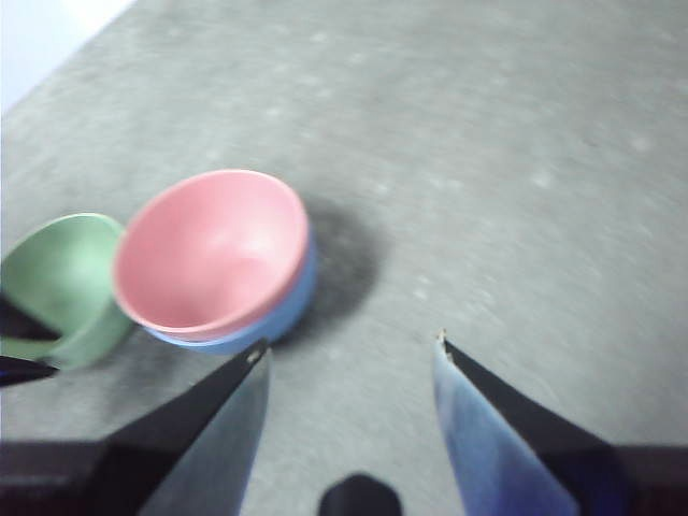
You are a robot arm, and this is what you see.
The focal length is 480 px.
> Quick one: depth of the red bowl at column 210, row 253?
432 millimeters
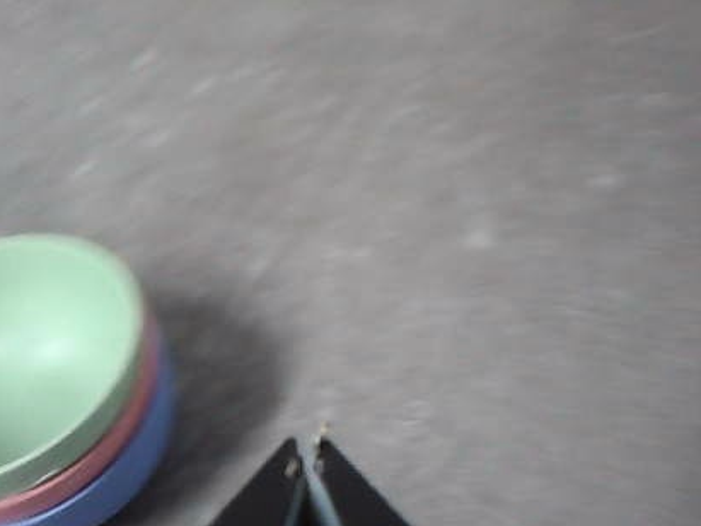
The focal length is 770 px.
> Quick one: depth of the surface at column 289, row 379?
447 millimeters
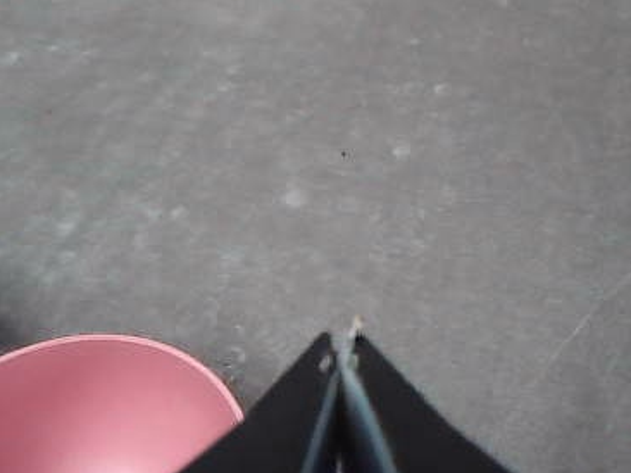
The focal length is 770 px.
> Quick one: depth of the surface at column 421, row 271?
469 millimeters
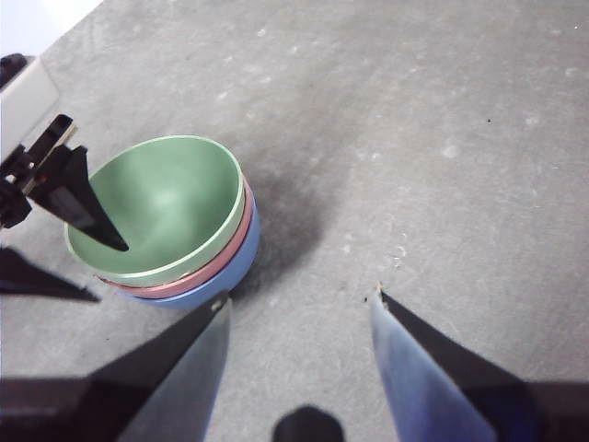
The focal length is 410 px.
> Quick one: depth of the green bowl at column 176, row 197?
422 millimeters
